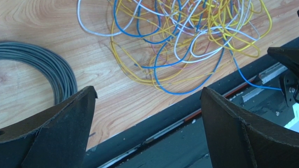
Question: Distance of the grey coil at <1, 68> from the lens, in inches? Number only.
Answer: 8.7

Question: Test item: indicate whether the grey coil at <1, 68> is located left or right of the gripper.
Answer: left

